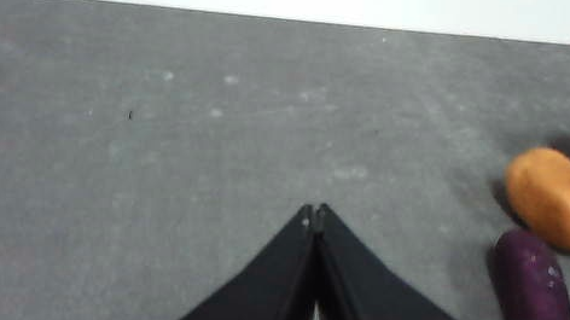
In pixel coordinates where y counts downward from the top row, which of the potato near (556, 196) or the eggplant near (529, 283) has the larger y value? The eggplant
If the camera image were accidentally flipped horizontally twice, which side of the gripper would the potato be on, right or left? Right
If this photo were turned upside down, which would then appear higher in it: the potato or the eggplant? The eggplant
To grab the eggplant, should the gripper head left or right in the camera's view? Right
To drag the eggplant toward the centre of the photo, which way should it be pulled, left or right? Left
